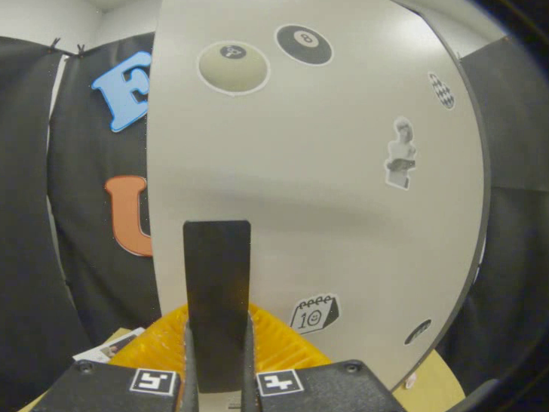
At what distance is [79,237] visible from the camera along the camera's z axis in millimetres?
654

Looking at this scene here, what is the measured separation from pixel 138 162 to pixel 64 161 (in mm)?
327

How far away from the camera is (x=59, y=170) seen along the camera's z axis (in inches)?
24.26

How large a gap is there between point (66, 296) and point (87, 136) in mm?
734

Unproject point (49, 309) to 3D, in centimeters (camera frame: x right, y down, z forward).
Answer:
(-81.0, 46.1, 52.5)

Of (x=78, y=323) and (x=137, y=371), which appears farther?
(x=78, y=323)

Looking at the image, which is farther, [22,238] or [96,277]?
[96,277]

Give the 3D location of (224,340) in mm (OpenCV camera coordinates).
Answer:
(-22, 82, 108)

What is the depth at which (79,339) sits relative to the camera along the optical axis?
0.62 meters

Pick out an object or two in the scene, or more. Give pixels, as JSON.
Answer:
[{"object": "flat black handle", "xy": [216, 268]}, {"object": "shoe cabinet door", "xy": [332, 192]}]

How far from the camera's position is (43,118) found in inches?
20.96

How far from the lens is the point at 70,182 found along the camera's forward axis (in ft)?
2.08

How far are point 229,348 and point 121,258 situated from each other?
756 mm

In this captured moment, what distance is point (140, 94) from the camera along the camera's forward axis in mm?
655

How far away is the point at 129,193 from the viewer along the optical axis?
0.67 metres

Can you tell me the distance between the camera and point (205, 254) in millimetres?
110

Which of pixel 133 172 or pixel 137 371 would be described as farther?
pixel 133 172

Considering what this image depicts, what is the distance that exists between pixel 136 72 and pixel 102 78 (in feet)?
0.51
